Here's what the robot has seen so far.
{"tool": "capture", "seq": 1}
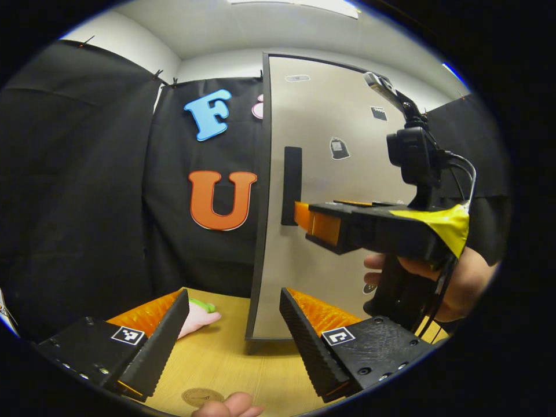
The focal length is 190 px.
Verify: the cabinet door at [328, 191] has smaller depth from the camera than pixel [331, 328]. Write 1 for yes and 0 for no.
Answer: 0
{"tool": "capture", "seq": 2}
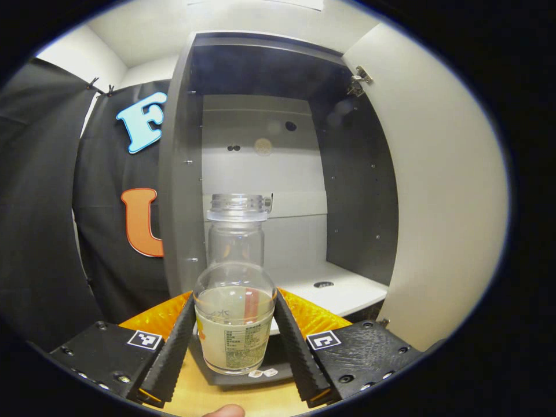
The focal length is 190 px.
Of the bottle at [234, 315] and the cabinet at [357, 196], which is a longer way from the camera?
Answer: The cabinet.
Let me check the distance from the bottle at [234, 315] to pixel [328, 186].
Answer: Approx. 46.9 centimeters.
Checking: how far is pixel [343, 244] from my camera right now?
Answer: Approx. 44.8 centimeters.
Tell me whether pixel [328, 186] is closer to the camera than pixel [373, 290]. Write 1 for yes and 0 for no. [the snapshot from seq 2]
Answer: 0
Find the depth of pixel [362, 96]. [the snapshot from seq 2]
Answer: Approx. 29.7 centimeters.
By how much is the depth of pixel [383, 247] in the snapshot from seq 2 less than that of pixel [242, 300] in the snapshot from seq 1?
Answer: 39.2 centimeters.
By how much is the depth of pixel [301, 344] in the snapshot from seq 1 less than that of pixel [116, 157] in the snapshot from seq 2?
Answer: 43.5 centimeters.
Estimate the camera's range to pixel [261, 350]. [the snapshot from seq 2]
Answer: Approx. 10.3 centimeters.
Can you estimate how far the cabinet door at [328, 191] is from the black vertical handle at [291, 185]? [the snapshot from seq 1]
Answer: Approx. 7.4 centimeters.
